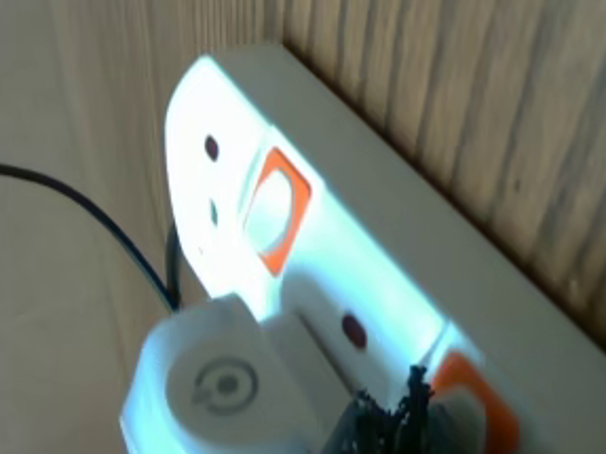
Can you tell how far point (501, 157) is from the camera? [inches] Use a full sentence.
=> Point (501, 157) appears at a camera distance of 4.1 inches.
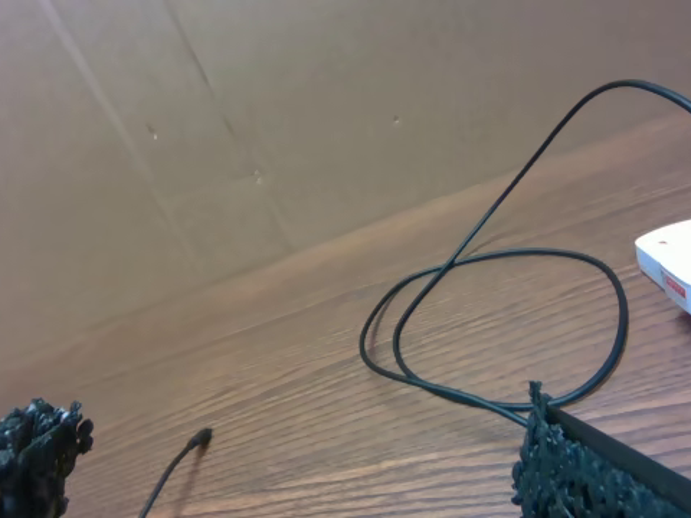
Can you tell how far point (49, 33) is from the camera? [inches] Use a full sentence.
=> Point (49, 33) appears at a camera distance of 21.1 inches.
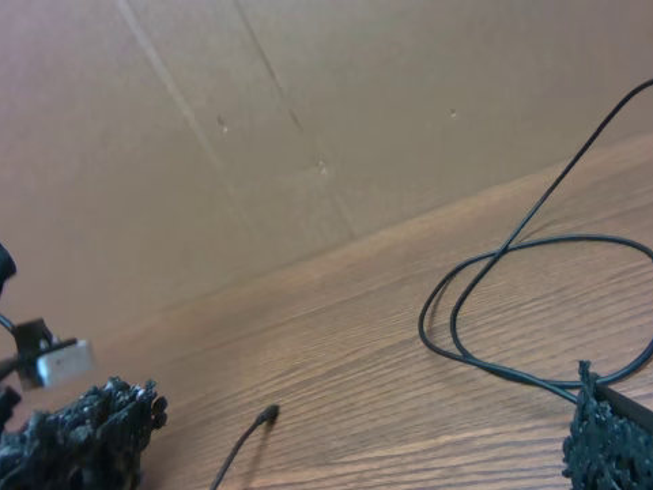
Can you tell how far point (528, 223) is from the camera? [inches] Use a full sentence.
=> Point (528, 223) appears at a camera distance of 18.4 inches.
